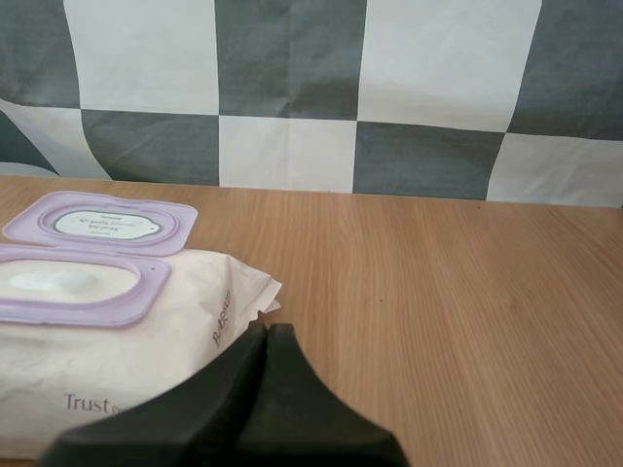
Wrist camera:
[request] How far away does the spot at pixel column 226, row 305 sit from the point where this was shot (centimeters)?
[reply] 21.5 cm
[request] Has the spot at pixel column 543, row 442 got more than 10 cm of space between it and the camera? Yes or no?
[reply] Yes
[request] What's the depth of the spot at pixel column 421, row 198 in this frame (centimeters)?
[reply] 42.9 cm
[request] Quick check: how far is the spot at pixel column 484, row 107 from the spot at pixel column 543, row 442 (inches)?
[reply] 11.9 in
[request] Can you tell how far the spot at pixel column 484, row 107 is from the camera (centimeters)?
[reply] 37.9 cm
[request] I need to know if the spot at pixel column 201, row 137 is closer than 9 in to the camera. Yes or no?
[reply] No
